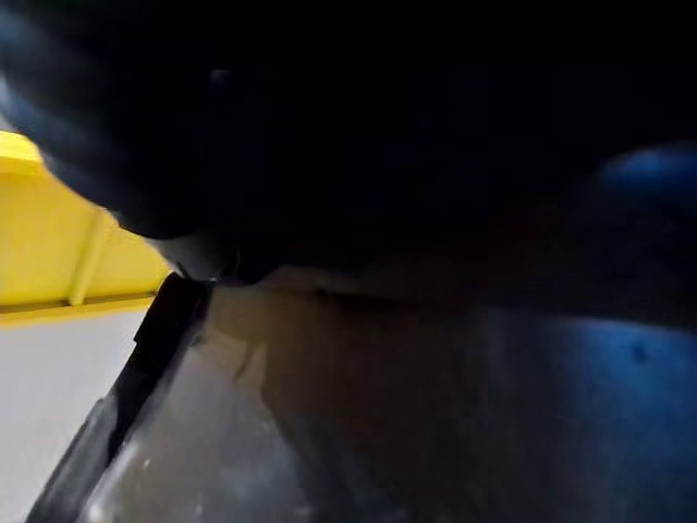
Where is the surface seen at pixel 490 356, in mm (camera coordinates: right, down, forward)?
(32, 16, 69)

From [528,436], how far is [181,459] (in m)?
0.076

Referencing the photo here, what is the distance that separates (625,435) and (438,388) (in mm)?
29

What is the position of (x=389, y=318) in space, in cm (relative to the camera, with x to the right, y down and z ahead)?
(1.3, 1.0, 8.0)

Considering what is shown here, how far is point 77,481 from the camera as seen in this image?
8.4 cm

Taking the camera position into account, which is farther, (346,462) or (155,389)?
(155,389)

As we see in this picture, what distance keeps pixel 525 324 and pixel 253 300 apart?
0.071 m

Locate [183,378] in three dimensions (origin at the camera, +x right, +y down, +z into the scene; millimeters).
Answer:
(-43, 29, 100)

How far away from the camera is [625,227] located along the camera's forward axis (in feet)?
0.242

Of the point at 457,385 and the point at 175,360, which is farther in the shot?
the point at 175,360

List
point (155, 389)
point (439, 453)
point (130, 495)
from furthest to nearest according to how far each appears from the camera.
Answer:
point (155, 389), point (130, 495), point (439, 453)

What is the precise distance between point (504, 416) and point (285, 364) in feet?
0.161

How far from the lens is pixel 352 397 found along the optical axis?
7.5 cm

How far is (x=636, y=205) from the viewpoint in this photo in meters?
0.074

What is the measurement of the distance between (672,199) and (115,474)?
14.2 cm

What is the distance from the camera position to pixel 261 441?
0.079 metres

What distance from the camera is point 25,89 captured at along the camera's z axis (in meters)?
0.047

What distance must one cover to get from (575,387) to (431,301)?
0.097 ft

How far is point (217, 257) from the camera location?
0.072 meters

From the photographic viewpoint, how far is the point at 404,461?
6.4 cm

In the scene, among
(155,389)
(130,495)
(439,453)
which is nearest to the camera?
(439,453)

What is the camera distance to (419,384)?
71 mm
